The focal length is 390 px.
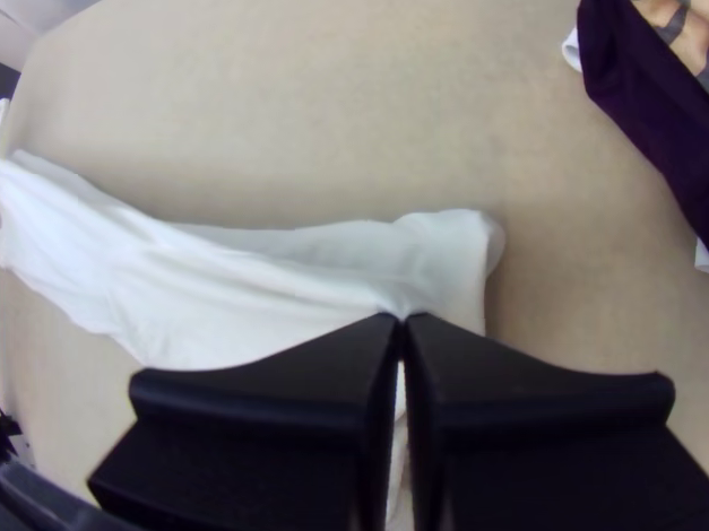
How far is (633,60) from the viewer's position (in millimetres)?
116

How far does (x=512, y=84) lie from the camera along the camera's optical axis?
0.600 ft

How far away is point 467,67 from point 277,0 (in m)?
0.164

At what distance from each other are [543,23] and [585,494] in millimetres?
237

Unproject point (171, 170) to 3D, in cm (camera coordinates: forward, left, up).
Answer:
(26.6, 14.1, 6.7)

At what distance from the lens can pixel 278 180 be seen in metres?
0.230

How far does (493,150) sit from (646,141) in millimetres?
80

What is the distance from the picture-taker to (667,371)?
14.8cm

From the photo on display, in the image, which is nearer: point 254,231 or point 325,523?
point 325,523

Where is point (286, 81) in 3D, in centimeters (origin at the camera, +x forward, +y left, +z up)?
(23.3, 4.8, 11.9)

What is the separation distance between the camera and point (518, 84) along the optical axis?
18.2 centimetres

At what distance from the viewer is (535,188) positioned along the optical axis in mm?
178

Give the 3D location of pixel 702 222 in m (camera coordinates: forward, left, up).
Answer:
(0.122, -0.155, 0.014)

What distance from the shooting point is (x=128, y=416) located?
0.278 m

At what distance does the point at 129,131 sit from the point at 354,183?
0.756 ft

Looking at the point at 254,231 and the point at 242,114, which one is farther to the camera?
the point at 242,114

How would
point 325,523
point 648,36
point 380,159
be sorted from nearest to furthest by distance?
1. point 325,523
2. point 648,36
3. point 380,159

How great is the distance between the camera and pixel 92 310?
261 millimetres

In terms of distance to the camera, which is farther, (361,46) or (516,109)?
(361,46)

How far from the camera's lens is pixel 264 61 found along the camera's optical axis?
0.242 meters

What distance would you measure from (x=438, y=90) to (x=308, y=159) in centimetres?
8.6

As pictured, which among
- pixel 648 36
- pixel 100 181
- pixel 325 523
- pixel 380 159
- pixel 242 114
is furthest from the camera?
pixel 100 181

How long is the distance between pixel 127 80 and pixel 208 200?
0.630 feet
